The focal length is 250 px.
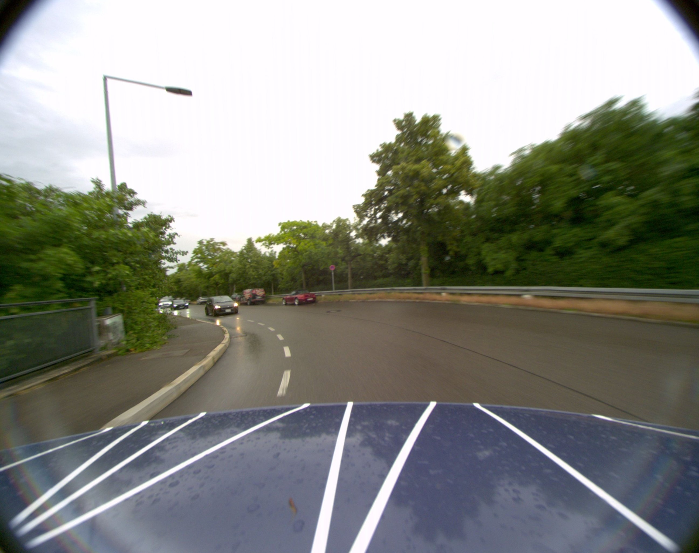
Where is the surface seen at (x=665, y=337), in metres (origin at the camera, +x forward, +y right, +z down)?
(5.26, 6.74, 1.25)

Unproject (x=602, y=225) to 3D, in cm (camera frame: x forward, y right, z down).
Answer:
(907, 930, -198)

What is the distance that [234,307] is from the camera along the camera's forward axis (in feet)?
58.9

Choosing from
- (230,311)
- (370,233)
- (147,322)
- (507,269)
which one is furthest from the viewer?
(230,311)

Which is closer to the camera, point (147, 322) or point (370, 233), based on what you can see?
point (147, 322)

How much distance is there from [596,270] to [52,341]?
1540 centimetres

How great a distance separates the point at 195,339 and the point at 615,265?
15151 mm

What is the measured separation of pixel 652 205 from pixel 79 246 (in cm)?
1626

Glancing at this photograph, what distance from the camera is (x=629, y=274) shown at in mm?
8407

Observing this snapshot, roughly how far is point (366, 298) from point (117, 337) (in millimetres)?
13440

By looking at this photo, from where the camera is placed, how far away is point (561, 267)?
1054 cm

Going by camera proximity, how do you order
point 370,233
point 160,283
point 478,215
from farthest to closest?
point 370,233 → point 478,215 → point 160,283

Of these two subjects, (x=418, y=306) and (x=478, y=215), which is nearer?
(x=418, y=306)

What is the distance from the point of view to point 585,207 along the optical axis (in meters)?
10.6

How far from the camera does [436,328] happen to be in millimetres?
7618

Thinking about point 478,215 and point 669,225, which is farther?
point 478,215

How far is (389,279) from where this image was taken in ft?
71.9

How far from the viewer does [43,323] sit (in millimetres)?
4248

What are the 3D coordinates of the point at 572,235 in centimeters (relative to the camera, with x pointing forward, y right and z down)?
(1019, 920, -179)

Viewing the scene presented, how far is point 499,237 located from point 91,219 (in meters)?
16.2

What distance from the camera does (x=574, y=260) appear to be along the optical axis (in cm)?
1105

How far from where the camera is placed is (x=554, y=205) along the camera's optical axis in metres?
9.91

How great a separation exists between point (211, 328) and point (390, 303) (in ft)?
32.5
